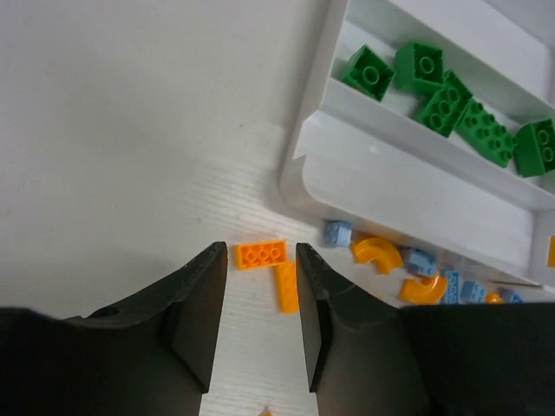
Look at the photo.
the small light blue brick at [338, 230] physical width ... 2cm
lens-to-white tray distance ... 26cm
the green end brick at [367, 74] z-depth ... 24cm
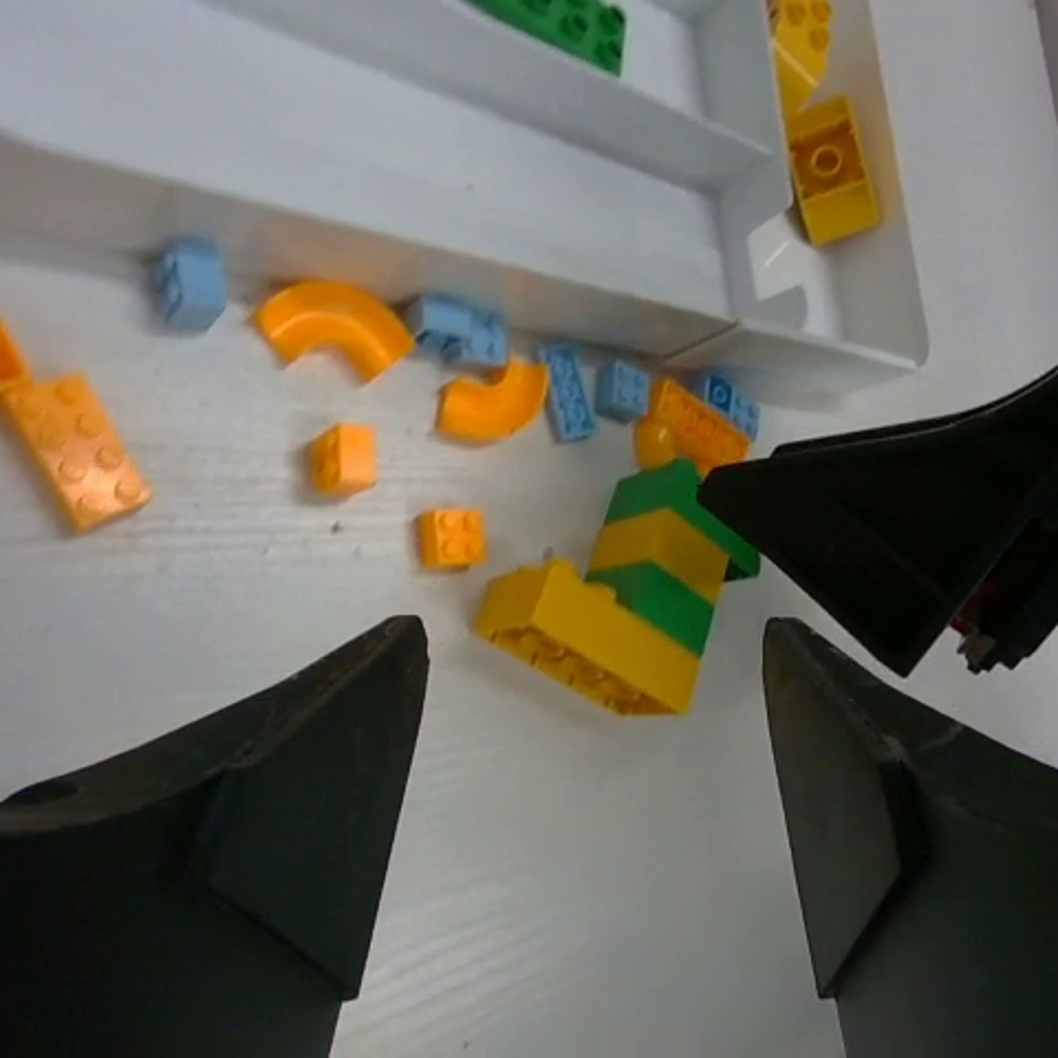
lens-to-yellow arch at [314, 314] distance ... 23cm
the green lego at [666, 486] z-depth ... 28cm
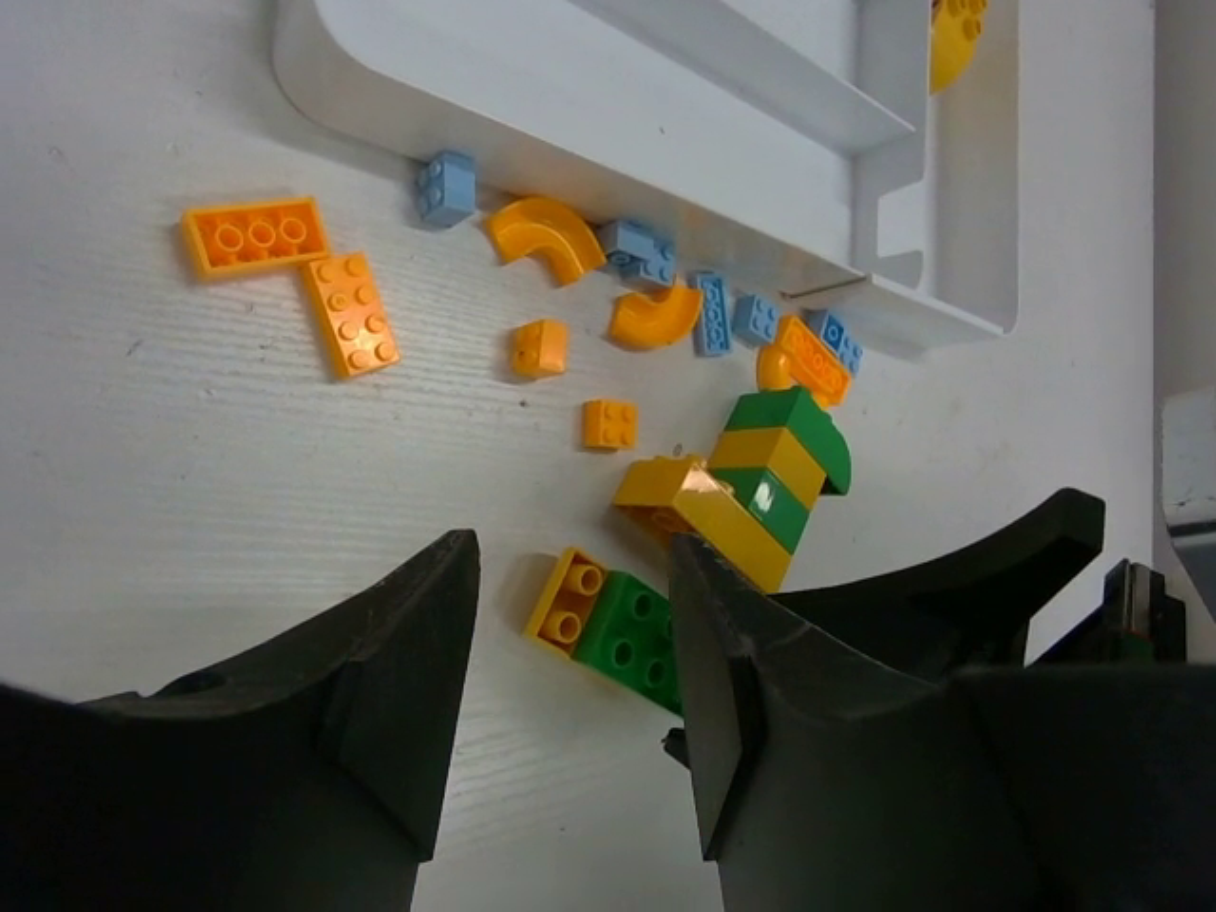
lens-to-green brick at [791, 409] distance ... 28cm
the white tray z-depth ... 33cm
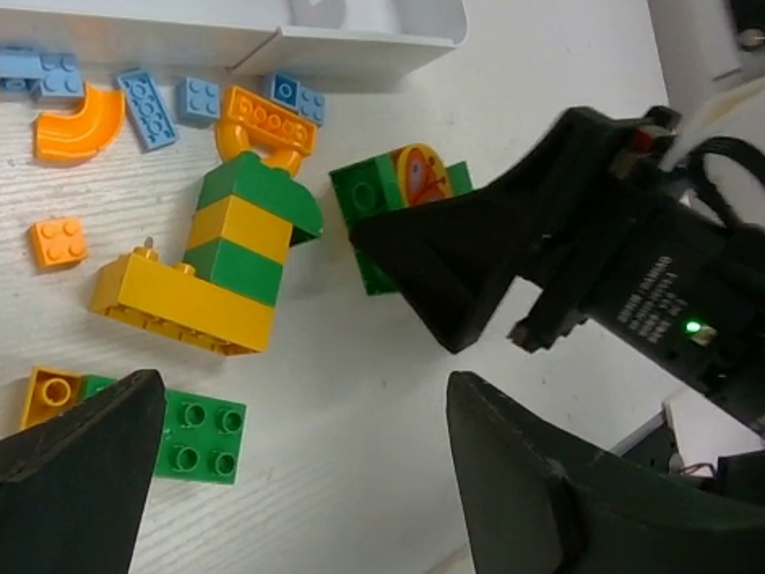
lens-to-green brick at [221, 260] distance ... 25cm
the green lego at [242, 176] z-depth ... 26cm
